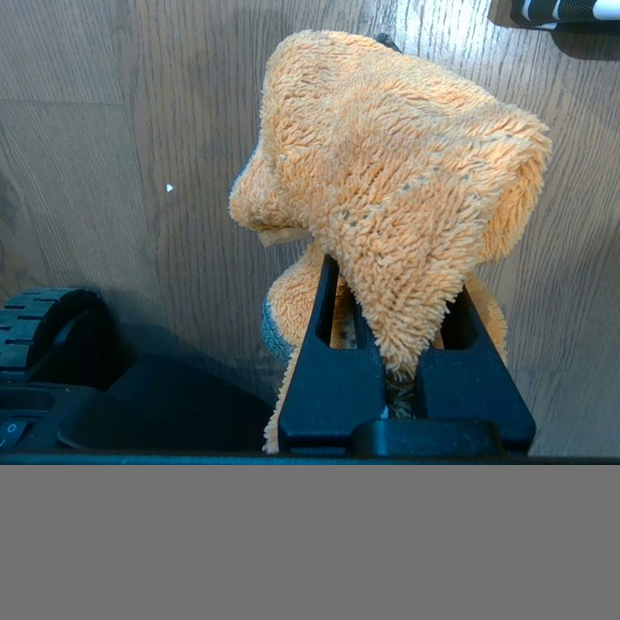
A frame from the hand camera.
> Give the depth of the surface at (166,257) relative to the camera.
476 mm
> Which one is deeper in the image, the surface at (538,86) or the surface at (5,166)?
the surface at (5,166)
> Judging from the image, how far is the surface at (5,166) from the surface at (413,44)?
420 mm
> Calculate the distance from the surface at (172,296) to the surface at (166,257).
51 mm
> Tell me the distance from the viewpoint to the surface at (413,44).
358 mm
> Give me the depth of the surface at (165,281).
489 mm
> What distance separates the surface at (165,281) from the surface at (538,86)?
431 mm
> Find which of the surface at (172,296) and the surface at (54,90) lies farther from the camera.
the surface at (172,296)
